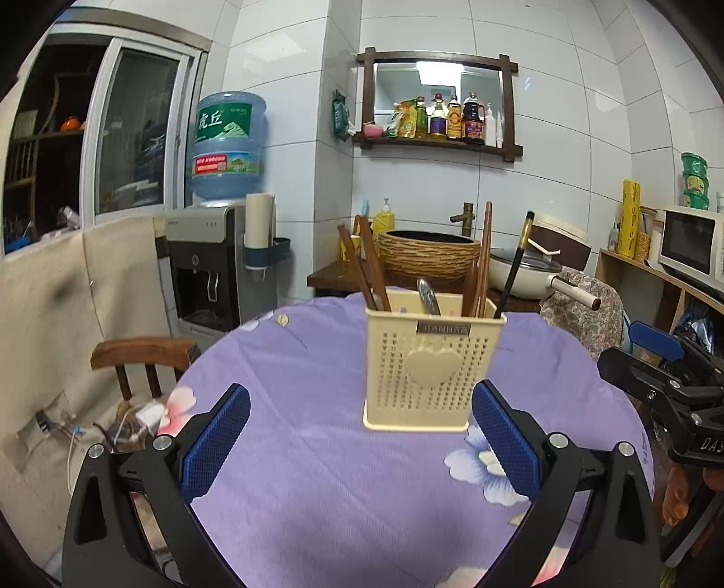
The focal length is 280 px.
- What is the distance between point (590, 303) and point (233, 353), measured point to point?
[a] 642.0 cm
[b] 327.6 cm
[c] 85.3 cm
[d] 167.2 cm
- c
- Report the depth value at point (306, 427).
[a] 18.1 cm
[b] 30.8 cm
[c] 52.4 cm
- b
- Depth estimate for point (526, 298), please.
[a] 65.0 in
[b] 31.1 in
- b
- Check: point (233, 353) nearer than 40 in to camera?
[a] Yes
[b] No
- a
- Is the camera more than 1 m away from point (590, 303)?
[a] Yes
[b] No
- b
